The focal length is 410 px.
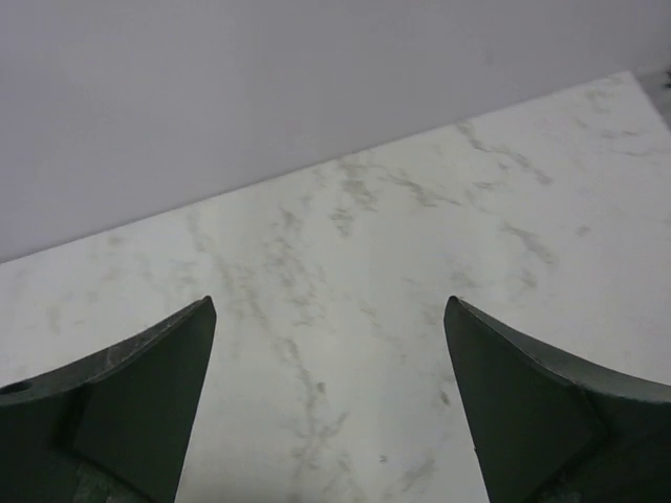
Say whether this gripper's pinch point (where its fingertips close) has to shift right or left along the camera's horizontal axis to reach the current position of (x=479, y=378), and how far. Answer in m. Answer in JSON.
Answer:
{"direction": "right", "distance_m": 0.044}

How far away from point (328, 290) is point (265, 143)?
0.742ft

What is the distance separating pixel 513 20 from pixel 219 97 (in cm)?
34.0

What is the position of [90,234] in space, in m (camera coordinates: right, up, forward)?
(-0.439, 0.033, 0.734)

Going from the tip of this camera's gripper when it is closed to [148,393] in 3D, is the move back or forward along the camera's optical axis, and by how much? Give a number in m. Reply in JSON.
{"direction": "back", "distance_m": 0.052}

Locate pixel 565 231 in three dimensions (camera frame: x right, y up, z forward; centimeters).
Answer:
(23.8, 2.2, 41.7)

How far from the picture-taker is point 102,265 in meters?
0.679

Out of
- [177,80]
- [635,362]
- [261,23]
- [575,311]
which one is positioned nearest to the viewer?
[635,362]

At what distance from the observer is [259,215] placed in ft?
1.950

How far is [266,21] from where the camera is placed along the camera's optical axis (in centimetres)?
42.0

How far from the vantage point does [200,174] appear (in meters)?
0.611

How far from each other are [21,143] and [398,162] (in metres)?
0.509

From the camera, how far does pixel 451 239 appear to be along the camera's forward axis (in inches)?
18.16

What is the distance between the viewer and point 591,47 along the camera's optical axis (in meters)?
0.454

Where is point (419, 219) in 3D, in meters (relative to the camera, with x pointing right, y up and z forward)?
(0.103, 0.039, 0.490)

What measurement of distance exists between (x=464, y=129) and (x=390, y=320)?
0.886ft

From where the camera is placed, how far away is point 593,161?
0.441 m

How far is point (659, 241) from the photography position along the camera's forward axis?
379mm

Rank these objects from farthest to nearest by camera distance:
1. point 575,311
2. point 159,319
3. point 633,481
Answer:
point 159,319, point 575,311, point 633,481

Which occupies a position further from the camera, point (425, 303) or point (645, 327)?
point (425, 303)

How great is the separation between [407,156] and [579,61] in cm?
22.1

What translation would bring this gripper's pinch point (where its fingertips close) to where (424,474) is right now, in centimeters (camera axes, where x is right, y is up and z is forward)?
(8.2, -17.7, 21.3)

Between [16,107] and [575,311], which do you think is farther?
[16,107]

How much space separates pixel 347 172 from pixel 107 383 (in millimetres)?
512

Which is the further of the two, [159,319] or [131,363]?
[159,319]

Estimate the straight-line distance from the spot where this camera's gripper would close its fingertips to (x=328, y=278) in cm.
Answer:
35.0

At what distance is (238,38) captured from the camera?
17.08 inches
